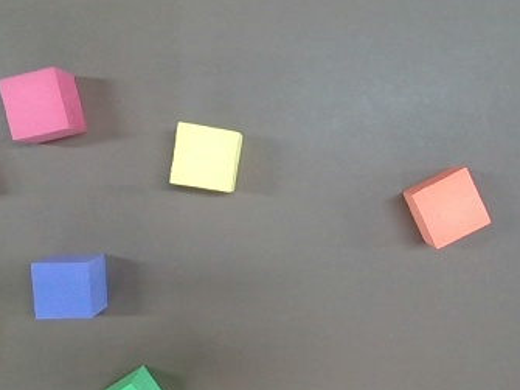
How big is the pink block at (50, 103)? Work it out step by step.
Physical span ≈ 7.0 cm
Edge pixels: (6, 114), (77, 97)
Apparent span = √((77 - 6)² + (114 - 97)²) = 73 px
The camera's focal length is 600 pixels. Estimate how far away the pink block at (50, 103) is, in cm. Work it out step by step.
Distance from the camera = focal length × physical span / apparent span = 600 × 7.0 / 73 = 57.5 cm
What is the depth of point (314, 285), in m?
0.67
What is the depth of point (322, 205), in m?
0.66
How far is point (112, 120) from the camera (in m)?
0.64
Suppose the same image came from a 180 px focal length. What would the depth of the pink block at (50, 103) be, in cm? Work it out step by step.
Distance from the camera = focal length × physical span / apparent span = 180 × 7.0 / 73 = 17.3 cm
